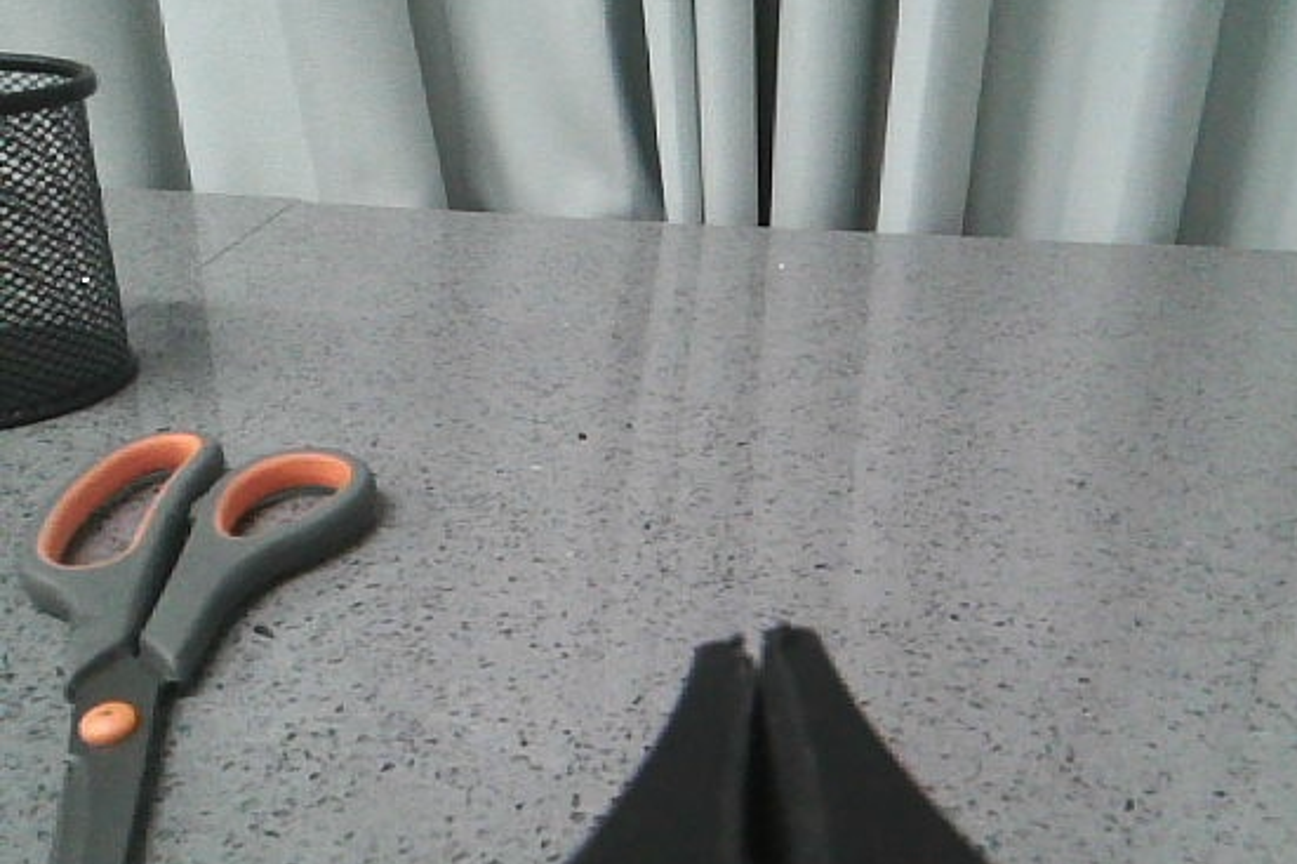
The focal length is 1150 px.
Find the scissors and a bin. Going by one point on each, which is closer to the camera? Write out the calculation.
Scissors: pixel (149, 622), depth ≈ 25.2 cm
Bin: pixel (52, 231), depth ≈ 34.9 cm
Compare the depths: 25.2 < 34.9
Closer: scissors
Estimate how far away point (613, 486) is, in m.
0.339
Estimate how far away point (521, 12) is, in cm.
59.5
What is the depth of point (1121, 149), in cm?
60.3
